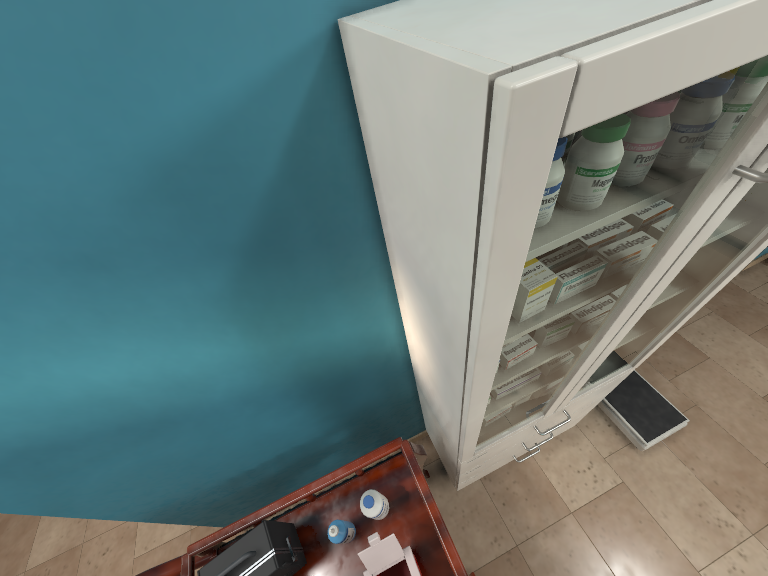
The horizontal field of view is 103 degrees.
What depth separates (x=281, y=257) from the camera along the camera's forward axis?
1.845ft

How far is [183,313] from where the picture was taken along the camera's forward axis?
22.08 inches

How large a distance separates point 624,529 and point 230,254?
6.463 ft

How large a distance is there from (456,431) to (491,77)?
783mm

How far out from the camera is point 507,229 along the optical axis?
24.6cm

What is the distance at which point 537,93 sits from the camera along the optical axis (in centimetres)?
17.3

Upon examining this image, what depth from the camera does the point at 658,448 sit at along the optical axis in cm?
154.7

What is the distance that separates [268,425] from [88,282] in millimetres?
681

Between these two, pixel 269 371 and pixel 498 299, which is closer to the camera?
pixel 498 299

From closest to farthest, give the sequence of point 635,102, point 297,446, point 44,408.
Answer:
point 635,102, point 44,408, point 297,446

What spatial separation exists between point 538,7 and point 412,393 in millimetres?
1213

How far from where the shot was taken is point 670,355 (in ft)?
5.969

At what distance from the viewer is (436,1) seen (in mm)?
332

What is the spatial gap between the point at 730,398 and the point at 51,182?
2678 mm

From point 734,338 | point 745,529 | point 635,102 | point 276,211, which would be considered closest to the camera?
point 635,102

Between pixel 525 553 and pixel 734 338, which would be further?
pixel 734 338

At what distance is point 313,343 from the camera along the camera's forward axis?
2.539 ft

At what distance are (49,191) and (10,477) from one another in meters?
0.743

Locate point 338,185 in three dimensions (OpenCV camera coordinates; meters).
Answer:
(-0.076, -0.171, 0.510)

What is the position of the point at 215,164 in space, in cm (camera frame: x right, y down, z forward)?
(-23.1, -16.9, 41.9)

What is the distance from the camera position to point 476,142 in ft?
0.691

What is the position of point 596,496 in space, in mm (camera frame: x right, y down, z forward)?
(1022, 1003, 1469)

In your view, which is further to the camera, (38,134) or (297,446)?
(297,446)
